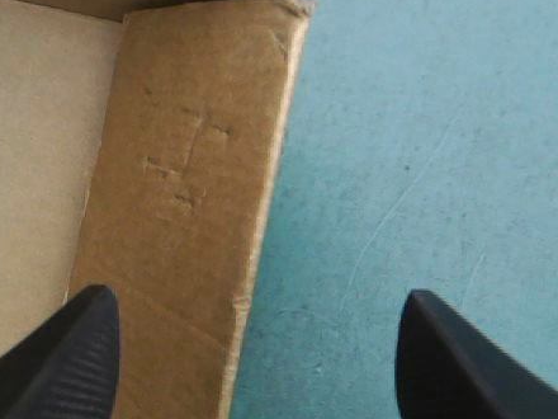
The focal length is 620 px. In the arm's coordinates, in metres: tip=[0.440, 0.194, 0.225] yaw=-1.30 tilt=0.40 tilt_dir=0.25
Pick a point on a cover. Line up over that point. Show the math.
Cover: at (188, 146)
Spot straight below the gripper: (255, 303)
Gap right in the image: about -0.020 m
Gap up in the image: about 0.040 m
Image right, in the arm's axes = (cos(yaw), sin(yaw)) = (cos(-1.30), sin(-1.30)) = (0.267, -0.964)
Image up, in the arm's axes = (-sin(yaw), cos(yaw)) = (0.964, 0.267)
Move = gap right * image right + gap up * image up = -0.020 * (0.267, -0.964) + 0.040 * (0.964, 0.267) = (0.033, 0.030) m
Target = tip + move = (0.440, 0.194) + (0.033, 0.030) = (0.473, 0.224) m
Length of the move = sqrt(0.033^2 + 0.030^2) = 0.045 m
Already lined up (within 0.02 m)? 0.045 >= 0.02, so no
